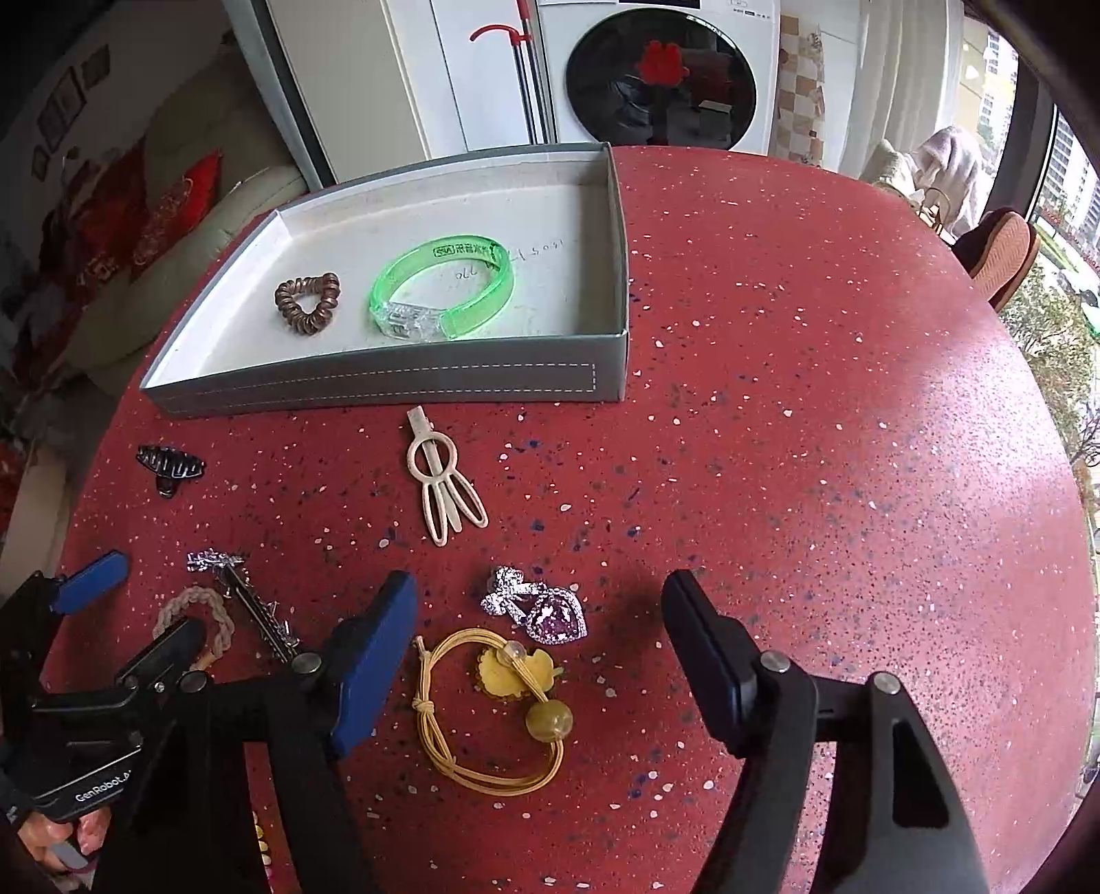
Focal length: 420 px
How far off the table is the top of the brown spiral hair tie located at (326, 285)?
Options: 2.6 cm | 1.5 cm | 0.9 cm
2.6 cm
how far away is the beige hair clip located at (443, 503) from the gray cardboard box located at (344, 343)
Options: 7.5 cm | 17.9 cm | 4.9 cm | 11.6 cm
11.6 cm
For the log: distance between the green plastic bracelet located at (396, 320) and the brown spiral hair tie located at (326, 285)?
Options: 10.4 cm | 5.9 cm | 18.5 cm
5.9 cm
